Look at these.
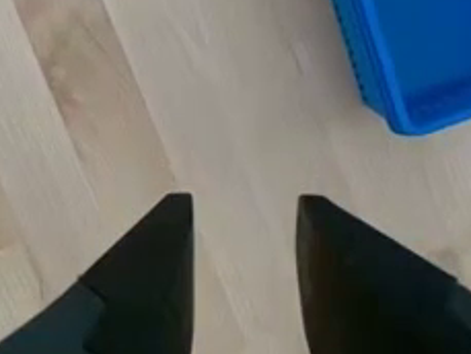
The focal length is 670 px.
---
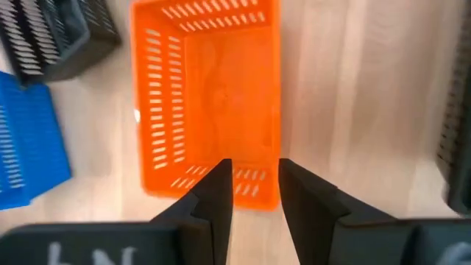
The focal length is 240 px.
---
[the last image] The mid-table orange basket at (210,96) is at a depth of 9in.
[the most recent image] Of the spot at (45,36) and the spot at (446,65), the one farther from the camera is the spot at (45,36).
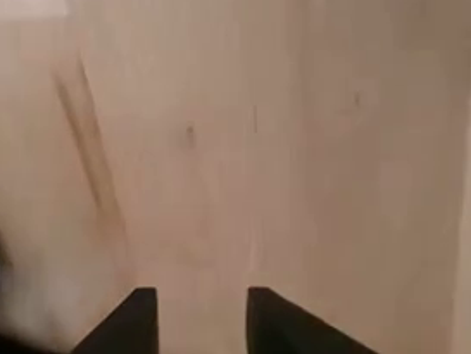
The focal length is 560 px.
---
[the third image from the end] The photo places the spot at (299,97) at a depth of 16in.
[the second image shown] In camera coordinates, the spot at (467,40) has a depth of 6in.
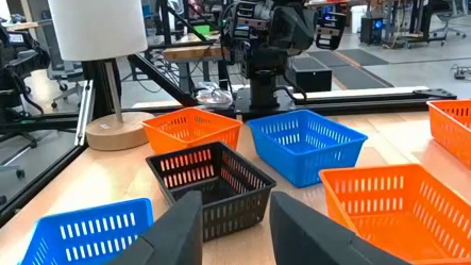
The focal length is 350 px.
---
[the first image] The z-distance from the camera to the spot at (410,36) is 16in.
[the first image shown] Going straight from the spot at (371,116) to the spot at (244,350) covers 6in.
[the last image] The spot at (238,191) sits 18in from the camera.
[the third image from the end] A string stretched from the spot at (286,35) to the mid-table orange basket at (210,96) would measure 3in.
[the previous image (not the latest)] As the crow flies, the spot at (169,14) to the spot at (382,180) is 4in.
